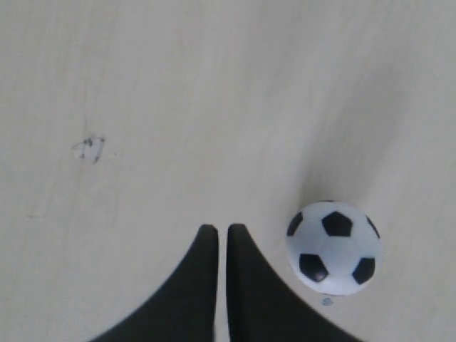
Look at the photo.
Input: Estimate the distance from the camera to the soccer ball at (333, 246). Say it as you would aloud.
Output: one hundred twenty-three millimetres
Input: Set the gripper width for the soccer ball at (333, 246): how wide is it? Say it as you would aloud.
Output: thirty-three millimetres
